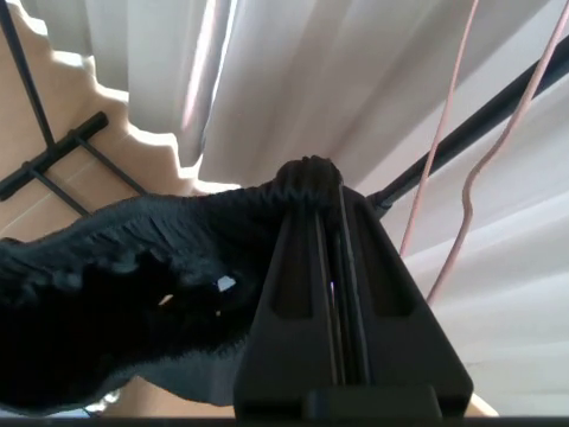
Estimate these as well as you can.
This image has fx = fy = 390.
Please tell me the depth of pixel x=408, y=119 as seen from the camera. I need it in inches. ~26.0 inches
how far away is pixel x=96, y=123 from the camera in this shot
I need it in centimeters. ~127.5 centimeters
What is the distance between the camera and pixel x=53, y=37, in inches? ~50.3 inches
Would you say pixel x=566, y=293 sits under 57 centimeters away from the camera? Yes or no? no
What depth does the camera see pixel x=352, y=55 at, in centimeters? ~64.7 centimeters
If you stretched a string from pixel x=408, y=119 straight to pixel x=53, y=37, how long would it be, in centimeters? ~121.4 centimeters
